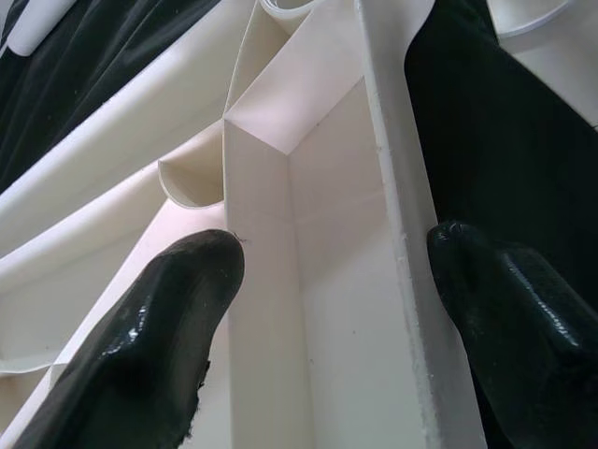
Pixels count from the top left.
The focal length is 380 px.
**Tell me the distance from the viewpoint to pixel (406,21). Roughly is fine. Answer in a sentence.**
Pixel (406,21) appears at a camera distance of 13 cm.

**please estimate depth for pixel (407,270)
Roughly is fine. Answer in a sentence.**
The distance from the camera to pixel (407,270) comes out to 8 cm.

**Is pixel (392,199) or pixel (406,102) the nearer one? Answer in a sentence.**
Looking at pixel (392,199) and pixel (406,102), the camera sits closer to pixel (392,199).

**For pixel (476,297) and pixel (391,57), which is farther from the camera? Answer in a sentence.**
Of pixel (476,297) and pixel (391,57), the more remote from the camera is pixel (391,57).

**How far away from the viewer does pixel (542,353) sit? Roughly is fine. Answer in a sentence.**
Seen from the camera, pixel (542,353) lies at a depth of 6 cm.

